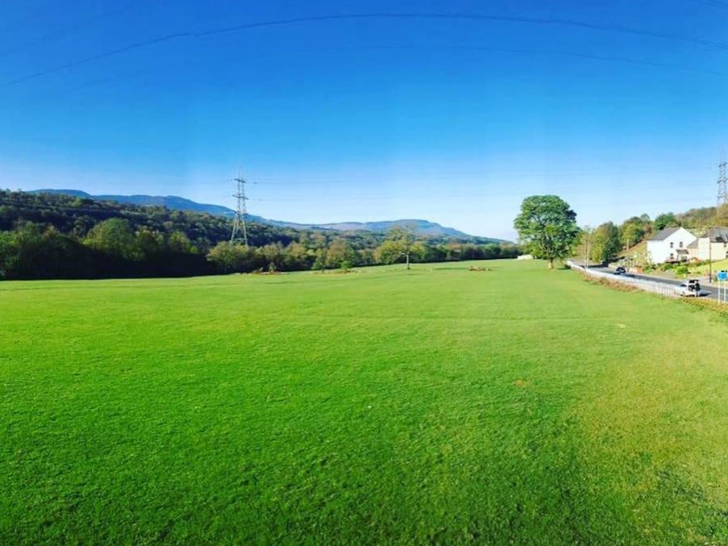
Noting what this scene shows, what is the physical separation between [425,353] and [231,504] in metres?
9.64

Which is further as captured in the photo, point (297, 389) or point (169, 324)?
point (169, 324)

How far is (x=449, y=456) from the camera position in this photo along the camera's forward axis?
7283mm

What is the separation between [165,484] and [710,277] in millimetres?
59529

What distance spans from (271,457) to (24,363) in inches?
391

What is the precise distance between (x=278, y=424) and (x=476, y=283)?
142ft

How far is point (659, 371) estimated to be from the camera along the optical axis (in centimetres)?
1219

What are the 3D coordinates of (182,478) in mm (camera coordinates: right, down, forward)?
(-2622, 2987, 6478)

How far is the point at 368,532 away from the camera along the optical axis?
211 inches

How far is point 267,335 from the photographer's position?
18.0m

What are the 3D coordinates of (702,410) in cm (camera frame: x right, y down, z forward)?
(727, 296, 912)

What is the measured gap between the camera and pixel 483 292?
125ft

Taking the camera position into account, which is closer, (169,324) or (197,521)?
(197,521)

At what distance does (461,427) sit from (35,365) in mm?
11797

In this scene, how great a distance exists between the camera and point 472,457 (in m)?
7.22

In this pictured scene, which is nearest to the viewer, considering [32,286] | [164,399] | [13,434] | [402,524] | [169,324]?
[402,524]

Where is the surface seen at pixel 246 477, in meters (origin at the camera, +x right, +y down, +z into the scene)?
(-1.73, 3.01, 6.54)

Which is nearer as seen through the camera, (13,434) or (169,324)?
(13,434)

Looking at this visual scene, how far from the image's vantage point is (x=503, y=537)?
527cm

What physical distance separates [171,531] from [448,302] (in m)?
26.3

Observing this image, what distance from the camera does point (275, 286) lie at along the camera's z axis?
46163 mm

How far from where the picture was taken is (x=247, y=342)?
1650 centimetres

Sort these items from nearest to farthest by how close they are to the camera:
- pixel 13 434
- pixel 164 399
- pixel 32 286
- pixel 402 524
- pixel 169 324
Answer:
1. pixel 402 524
2. pixel 13 434
3. pixel 164 399
4. pixel 169 324
5. pixel 32 286
